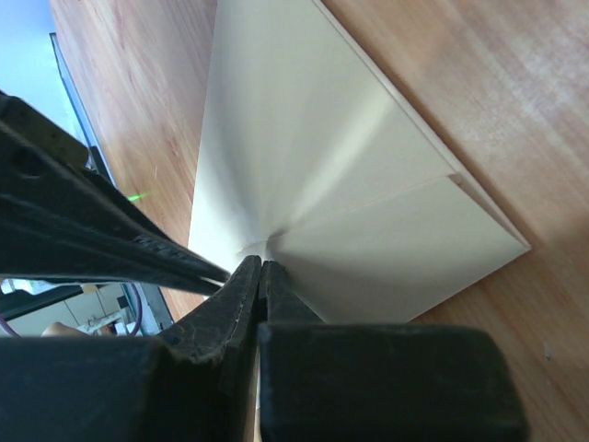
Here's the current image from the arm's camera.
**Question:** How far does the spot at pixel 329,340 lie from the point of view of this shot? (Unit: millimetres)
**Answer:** 33 millimetres

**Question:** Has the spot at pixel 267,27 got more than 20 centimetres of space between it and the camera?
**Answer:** nope

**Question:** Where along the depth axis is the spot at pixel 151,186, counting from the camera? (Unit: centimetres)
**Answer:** 31.1 centimetres

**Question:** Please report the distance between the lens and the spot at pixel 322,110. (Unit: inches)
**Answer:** 3.9 inches

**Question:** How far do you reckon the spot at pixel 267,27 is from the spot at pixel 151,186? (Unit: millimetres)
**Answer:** 232 millimetres

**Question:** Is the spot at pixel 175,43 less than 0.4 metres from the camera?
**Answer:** yep

